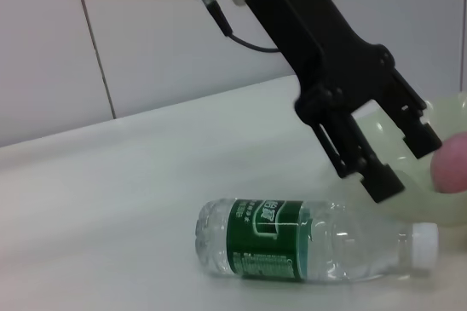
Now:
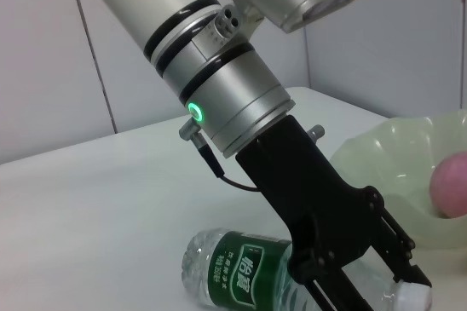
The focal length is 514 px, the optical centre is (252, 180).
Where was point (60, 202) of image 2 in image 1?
[61, 183]
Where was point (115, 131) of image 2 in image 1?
[114, 117]
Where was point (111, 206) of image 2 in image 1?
[111, 187]
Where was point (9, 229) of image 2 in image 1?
[10, 209]
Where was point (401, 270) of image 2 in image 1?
moved
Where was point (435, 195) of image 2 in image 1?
[435, 174]
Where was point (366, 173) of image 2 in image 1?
hidden
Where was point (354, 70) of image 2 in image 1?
hidden
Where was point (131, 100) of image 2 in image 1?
[131, 86]
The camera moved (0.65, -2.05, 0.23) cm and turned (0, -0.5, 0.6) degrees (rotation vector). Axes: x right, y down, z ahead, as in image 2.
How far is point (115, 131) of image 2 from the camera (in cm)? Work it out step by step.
In image 1: (114, 117)
Lens distortion: small
Corrected for the turn = (114, 117) rotated by (0, 0.5, -0.6) degrees = (118, 119)
Shift in y = 119 − 131 = -12 px
Pixels from centre = 119 − 180 = -61 px
Depth = (focal length × move down − pixels from centre × move ahead) ÷ shift = (514 × (-2.05) − (-61) × 0.23) ÷ (-12) = (-1053.7 − (-14.03)) ÷ (-12) = -1039.67 ÷ (-12) = 86.6 cm
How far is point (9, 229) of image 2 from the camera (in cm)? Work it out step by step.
In image 1: (10, 209)
Lens distortion: small
Corrected for the turn = (10, 209) rotated by (0, 0.5, -0.6) degrees = (16, 211)
Shift in y = 211 − 229 = -18 px
Pixels from centre = 211 − 180 = 31 px
Depth = (focal length × move down − pixels from centre × move ahead) ÷ shift = (514 × (-2.05) − 31 × 0.23) ÷ (-18) = (-1053.7 − 7.13) ÷ (-18) = -1060.83 ÷ (-18) = 58.9 cm
